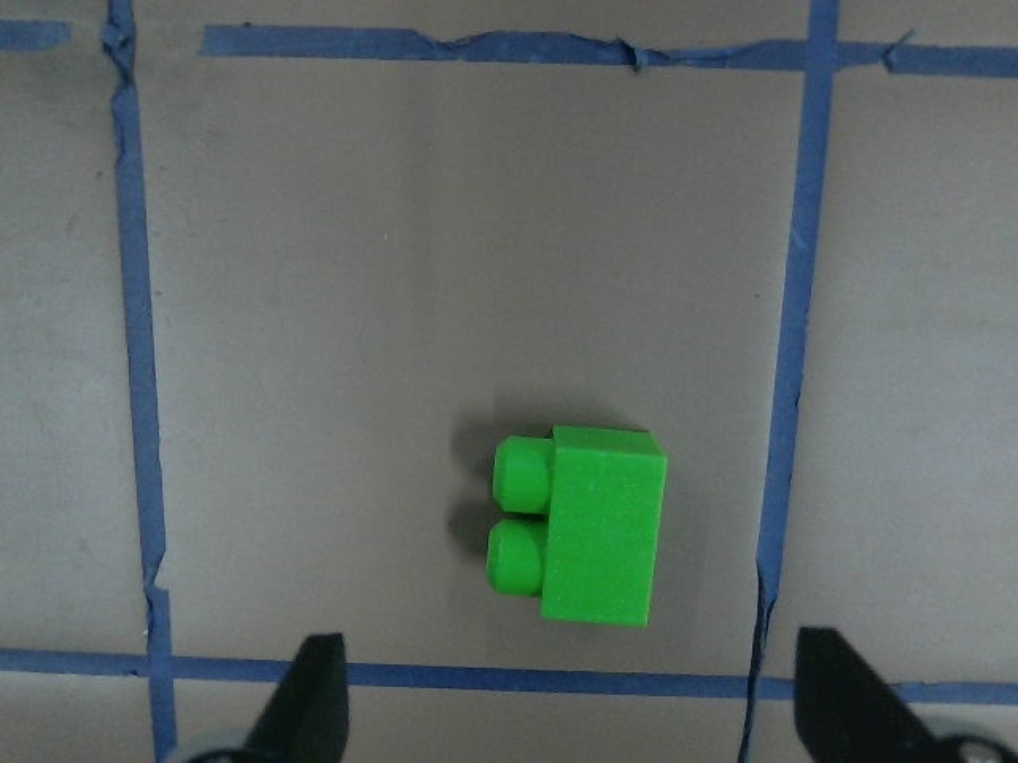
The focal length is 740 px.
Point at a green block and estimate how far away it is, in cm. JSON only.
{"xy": [584, 526], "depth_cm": 25.0}
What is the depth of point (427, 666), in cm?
30.0
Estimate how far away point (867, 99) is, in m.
0.252
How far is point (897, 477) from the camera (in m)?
0.281
